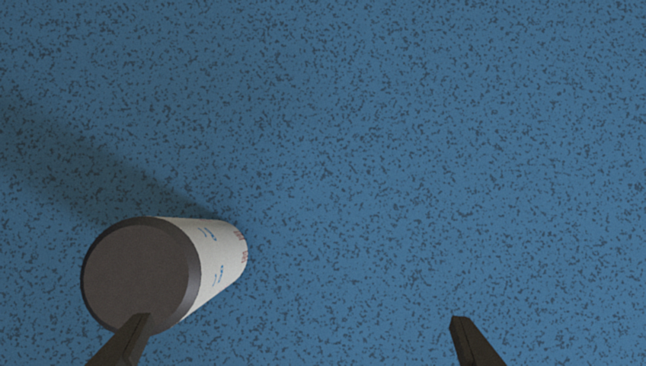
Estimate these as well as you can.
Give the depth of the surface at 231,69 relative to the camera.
31.2 centimetres
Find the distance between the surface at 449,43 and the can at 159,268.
28.8 centimetres
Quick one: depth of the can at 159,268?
16.2 centimetres
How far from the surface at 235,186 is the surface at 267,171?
2.8 centimetres
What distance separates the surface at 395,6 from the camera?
32.3 centimetres
